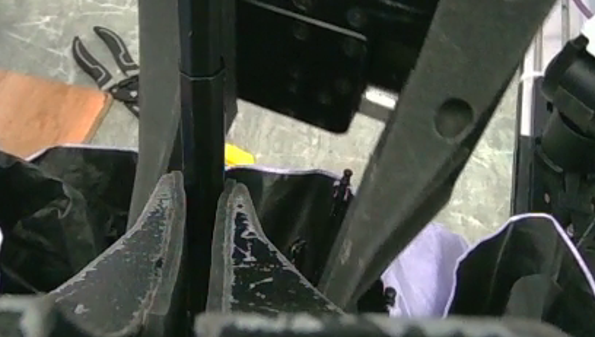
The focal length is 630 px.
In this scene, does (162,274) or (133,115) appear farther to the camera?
(133,115)

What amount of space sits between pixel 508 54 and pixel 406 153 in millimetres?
31

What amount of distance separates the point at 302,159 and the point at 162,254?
0.540 meters

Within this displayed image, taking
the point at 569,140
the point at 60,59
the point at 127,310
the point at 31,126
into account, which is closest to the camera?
the point at 127,310

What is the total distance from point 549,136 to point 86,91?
1.548 ft

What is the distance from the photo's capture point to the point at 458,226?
597mm

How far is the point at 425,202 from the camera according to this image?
15.3 centimetres

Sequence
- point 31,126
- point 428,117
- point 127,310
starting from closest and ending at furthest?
point 127,310
point 428,117
point 31,126

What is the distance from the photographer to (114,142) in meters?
0.641

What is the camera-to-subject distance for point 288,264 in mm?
95

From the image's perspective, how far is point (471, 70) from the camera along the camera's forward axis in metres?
0.136

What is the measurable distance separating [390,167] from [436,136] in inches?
0.50

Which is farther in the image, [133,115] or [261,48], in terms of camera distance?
[133,115]

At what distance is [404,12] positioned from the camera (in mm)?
155

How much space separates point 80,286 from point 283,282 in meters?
0.027

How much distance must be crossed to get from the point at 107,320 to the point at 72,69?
0.687m

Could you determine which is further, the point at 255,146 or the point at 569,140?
the point at 255,146

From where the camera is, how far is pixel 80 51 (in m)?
0.710

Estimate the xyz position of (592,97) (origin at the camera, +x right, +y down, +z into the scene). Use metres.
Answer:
(0.234, -0.058, 0.520)

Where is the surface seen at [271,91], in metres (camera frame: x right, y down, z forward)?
(-0.008, -0.025, 0.200)

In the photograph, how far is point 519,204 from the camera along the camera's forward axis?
608 mm

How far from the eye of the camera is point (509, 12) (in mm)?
127

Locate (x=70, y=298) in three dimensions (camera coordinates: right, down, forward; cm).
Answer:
(-2.9, 1.6, 7.9)
